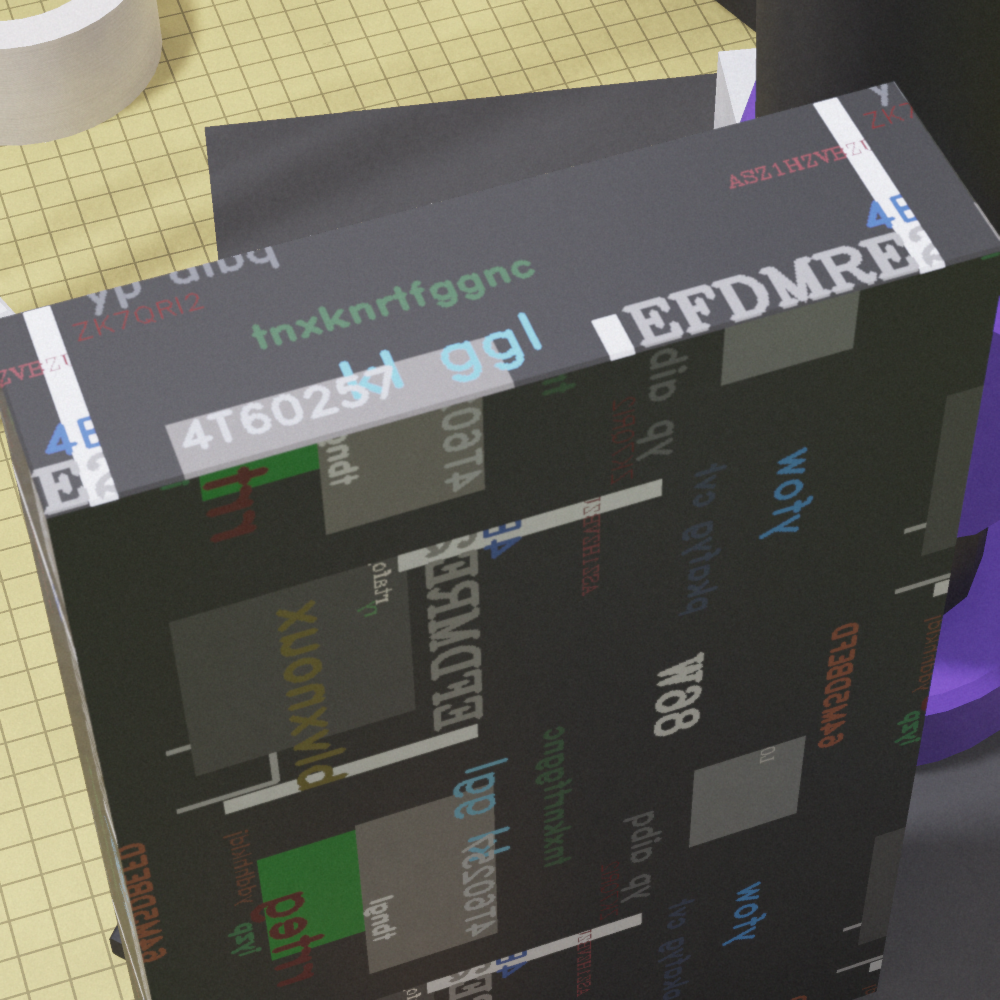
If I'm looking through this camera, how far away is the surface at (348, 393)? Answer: about 56.3cm
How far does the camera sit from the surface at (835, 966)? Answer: about 80.4cm
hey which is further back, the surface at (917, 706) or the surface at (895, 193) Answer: the surface at (917, 706)
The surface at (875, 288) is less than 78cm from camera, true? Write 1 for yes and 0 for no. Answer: 1
